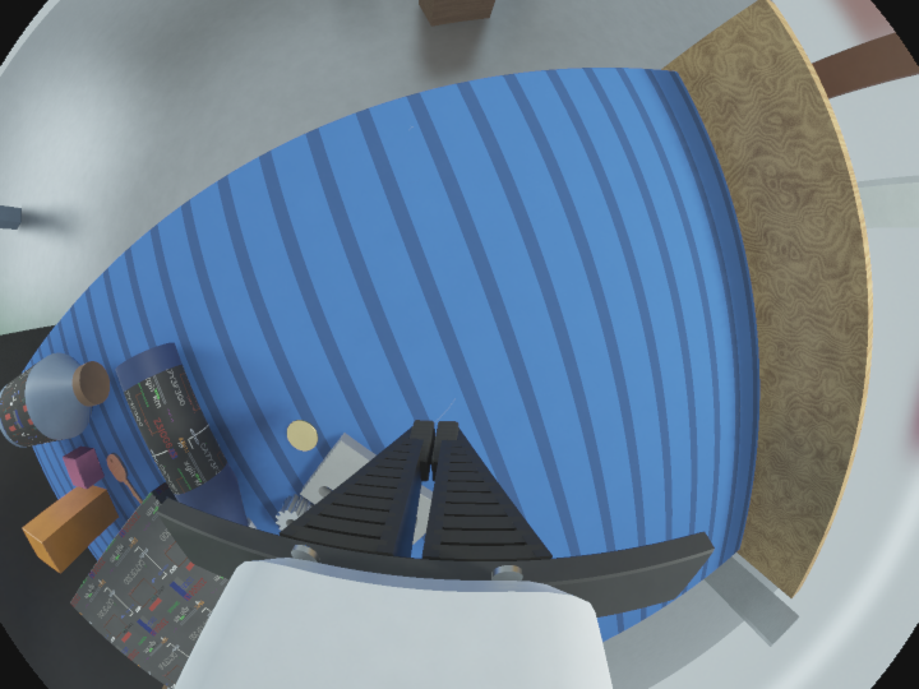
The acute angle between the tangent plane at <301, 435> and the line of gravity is 90°.
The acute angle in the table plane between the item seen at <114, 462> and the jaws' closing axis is 58°.
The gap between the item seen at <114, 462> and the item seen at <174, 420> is 9.6 centimetres.
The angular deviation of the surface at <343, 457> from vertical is 90°.
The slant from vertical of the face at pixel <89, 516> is 0°.
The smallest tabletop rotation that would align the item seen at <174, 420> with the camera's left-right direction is 71°.
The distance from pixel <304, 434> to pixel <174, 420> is 8.3 centimetres.
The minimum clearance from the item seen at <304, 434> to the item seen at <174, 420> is 4.8 centimetres.
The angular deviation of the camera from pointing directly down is 12°.
